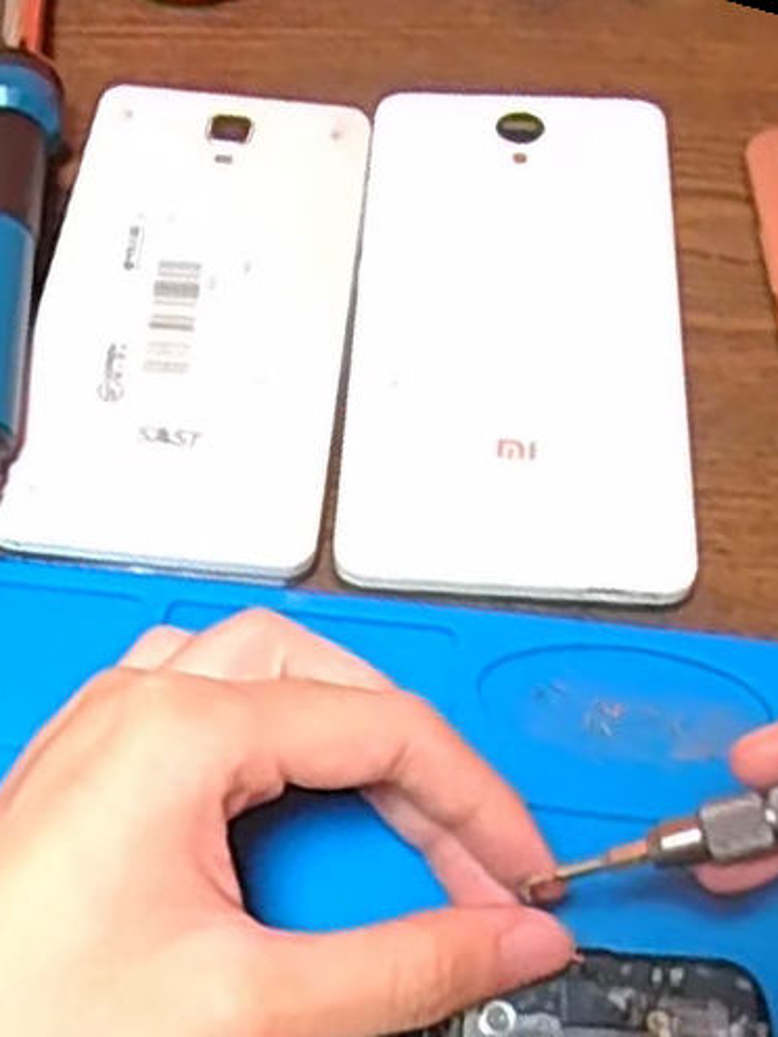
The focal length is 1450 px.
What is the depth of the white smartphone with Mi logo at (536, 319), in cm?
34.2
